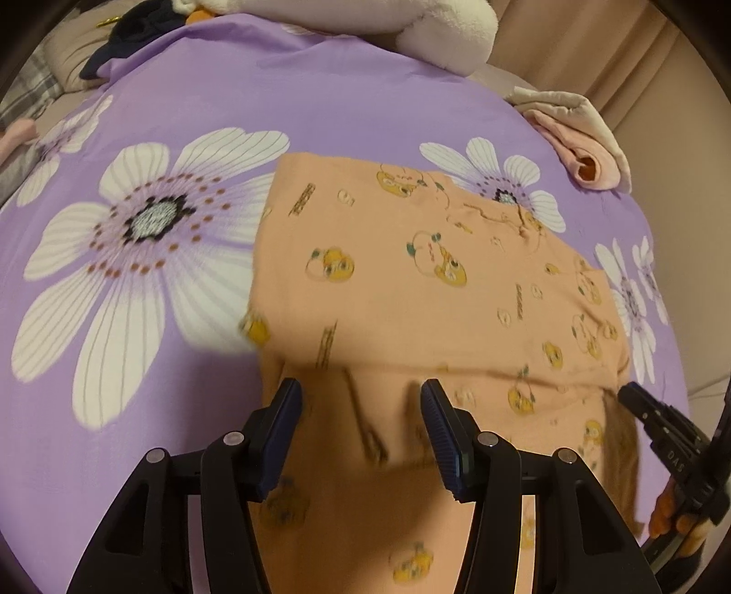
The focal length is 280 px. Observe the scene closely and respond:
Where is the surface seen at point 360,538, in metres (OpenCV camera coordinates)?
(-0.002, 0.099, 0.095)

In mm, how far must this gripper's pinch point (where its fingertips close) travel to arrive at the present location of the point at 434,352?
42

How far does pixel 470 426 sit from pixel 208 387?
110 millimetres

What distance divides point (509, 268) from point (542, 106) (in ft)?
1.473

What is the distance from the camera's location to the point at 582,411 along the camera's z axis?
0.167m

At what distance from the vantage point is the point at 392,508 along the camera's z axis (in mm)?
106

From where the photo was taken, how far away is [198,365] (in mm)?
115

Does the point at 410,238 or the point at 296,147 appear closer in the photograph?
the point at 410,238

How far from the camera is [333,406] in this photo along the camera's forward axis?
0.121 metres

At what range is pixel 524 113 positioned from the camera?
397 mm

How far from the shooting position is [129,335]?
4.23 inches

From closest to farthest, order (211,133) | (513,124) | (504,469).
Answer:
(504,469), (211,133), (513,124)

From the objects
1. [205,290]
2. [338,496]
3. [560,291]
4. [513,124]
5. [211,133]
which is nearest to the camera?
[338,496]

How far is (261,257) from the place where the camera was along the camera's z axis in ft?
0.468

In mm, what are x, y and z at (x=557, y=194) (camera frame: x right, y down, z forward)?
(290, -180, 324)

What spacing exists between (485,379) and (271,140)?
0.251 meters

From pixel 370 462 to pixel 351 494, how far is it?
17mm

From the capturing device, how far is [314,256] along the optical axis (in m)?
0.152

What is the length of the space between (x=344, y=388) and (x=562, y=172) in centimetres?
49.2

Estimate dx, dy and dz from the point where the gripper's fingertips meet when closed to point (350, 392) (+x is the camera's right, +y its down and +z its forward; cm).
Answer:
(-0.6, 0.1, -0.6)

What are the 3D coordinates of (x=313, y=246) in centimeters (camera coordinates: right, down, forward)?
(-2.9, -3.8, 15.5)

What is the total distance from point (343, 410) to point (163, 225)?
6.19 inches

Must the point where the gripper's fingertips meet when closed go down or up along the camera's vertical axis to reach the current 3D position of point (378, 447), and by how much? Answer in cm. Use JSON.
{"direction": "down", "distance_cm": 2.2}

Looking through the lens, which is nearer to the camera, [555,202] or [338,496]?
[338,496]

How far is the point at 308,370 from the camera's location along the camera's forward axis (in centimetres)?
12.3

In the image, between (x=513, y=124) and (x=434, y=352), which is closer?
(x=434, y=352)

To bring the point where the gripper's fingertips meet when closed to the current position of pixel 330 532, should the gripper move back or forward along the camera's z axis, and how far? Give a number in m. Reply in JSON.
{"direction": "back", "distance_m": 0.037}
